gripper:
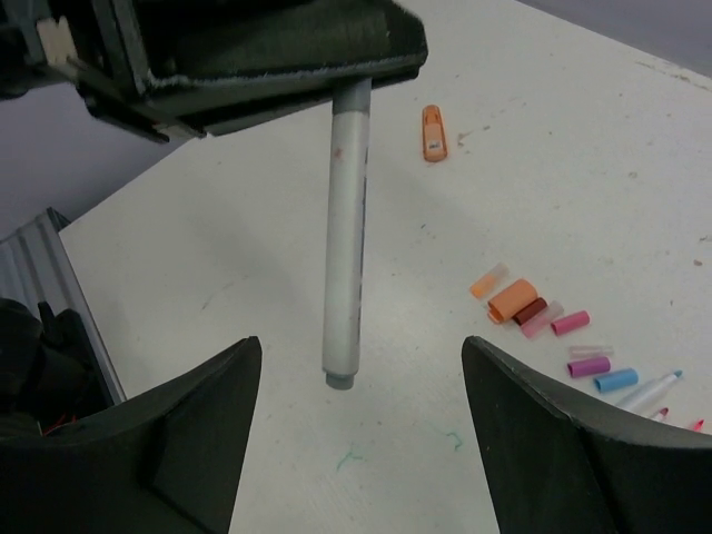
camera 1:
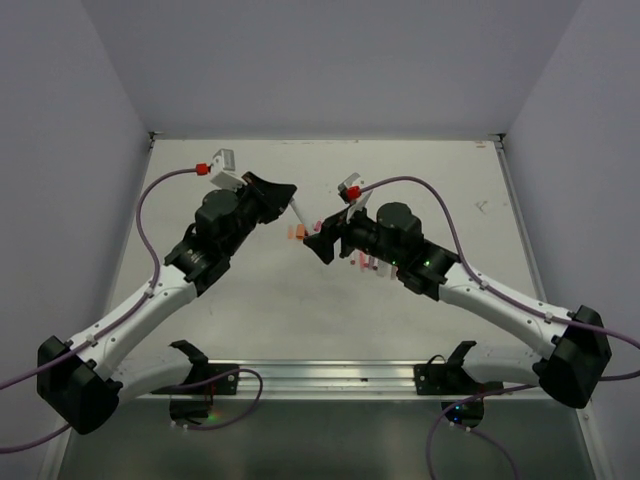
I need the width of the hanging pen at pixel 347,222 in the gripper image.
Around 1.2 centimeters.

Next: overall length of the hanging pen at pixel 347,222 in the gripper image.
Around 9.3 centimeters.

